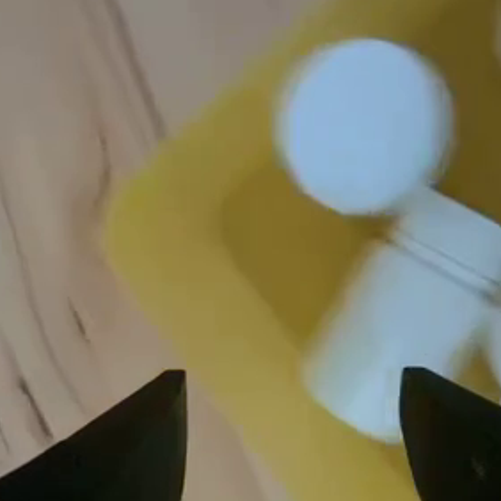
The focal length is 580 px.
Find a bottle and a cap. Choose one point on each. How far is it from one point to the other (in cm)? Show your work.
Bottle: pixel (407, 322), depth ≈ 16.0 cm
Cap: pixel (363, 132), depth ≈ 12.4 cm
Difference across the image ≈ 4.7 cm
Depth difference = 16.0 − 12.4 = 3.6 cm
Total distance = √(difference across the image² + depth difference²) = √(4.7² + 3.6²) = 5.9 cm
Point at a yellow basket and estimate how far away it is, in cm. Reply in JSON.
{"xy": [233, 256], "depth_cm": 21.0}
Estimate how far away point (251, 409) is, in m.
0.218
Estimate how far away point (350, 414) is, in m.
0.168
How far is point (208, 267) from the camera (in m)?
0.213
